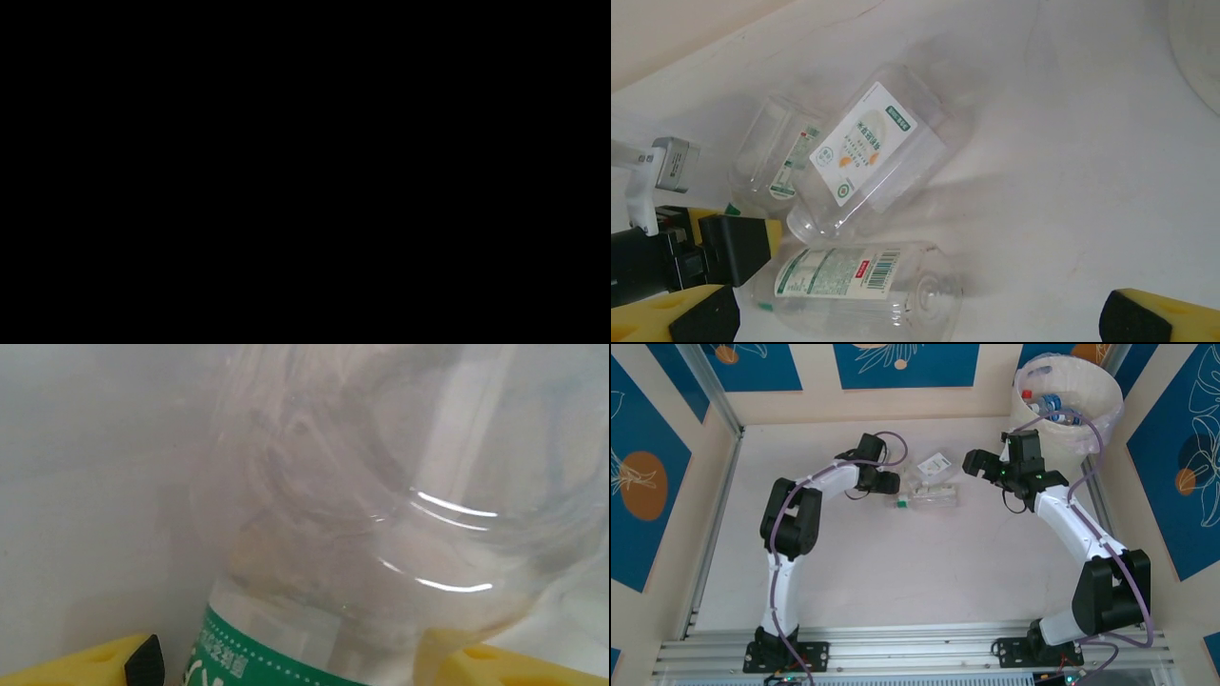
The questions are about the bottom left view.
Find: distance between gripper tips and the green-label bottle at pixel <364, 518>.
My estimate: 37 mm.

